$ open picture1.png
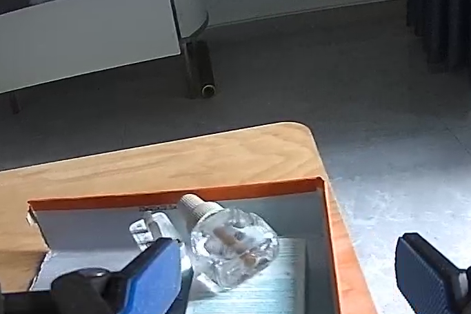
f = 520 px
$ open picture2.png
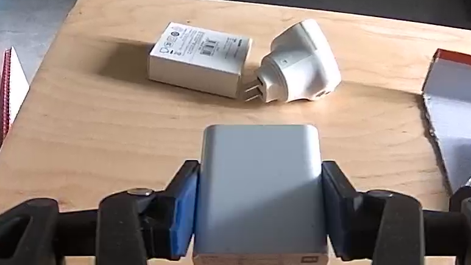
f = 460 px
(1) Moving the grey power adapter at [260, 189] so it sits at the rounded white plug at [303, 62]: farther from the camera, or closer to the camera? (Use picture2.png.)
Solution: Farther
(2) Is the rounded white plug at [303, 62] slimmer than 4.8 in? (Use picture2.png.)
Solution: Yes
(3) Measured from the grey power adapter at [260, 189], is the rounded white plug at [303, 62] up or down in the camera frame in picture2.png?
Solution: Up
